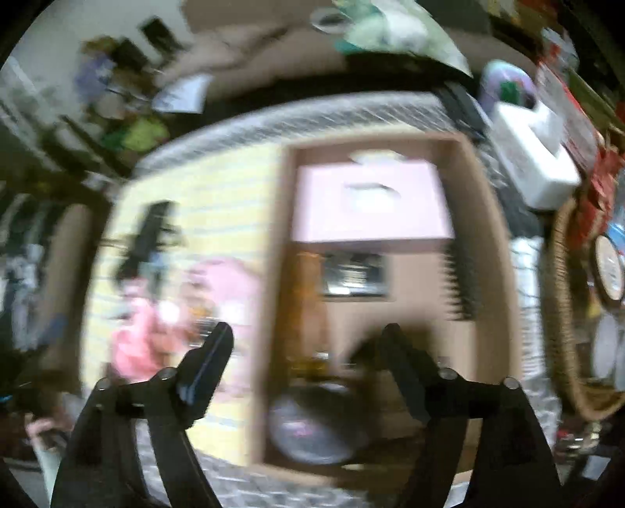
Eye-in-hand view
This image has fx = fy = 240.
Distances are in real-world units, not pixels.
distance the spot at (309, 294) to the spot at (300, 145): 20.0 cm
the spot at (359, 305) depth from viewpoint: 27.6 cm
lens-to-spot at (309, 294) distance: 29.7 cm
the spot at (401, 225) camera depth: 25.4 cm
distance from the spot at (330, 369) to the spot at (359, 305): 8.2 cm
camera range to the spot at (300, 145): 30.4 cm
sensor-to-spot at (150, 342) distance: 31.5 cm
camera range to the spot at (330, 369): 25.7 cm
